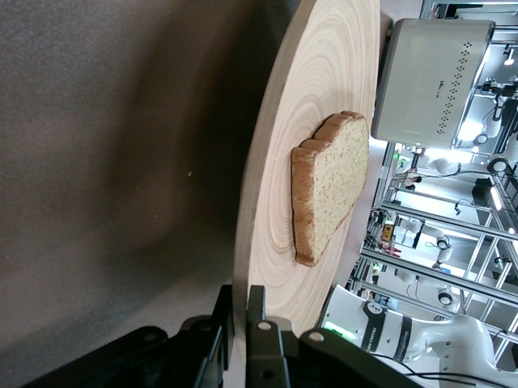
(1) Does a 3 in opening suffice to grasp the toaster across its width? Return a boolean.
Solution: False
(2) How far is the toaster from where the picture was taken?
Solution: 23.7 in
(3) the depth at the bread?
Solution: 10.7 in
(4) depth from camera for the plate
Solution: 10.9 in
